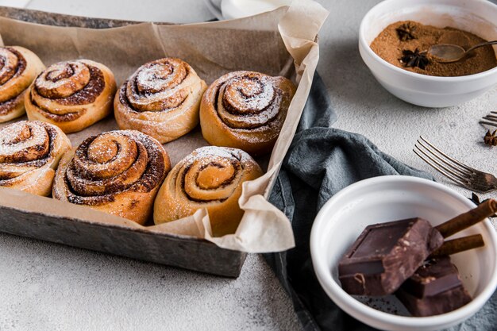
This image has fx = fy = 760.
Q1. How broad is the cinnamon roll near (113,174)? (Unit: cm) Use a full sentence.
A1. The true width of the cinnamon roll near (113,174) is 8.3cm.

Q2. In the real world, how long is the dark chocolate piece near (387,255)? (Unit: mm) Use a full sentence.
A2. The object referred to as the dark chocolate piece near (387,255) is roughly 62mm long.

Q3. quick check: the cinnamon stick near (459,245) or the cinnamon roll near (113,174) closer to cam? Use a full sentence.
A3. Of the cinnamon stick near (459,245) and the cinnamon roll near (113,174), the shallower in depth is the cinnamon stick.

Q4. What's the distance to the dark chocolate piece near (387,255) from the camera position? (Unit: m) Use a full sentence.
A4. The distance between the lens and the dark chocolate piece near (387,255) is 0.433m.

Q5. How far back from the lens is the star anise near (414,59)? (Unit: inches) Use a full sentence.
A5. The star anise near (414,59) sits 23.7in from the camera.

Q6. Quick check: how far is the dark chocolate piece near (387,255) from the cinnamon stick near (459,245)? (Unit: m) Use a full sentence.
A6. The vector from the dark chocolate piece near (387,255) to the cinnamon stick near (459,245) has a length of 0.049m.

